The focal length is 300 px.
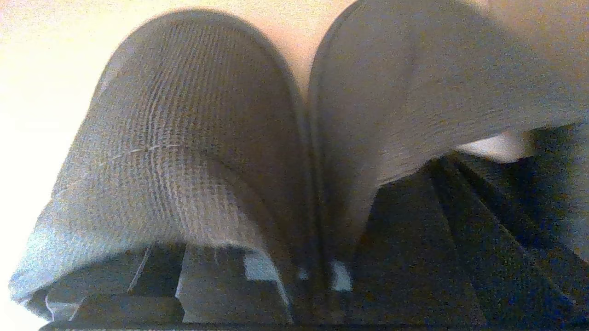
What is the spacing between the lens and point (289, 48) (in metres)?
0.176

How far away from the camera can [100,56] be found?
17.9cm
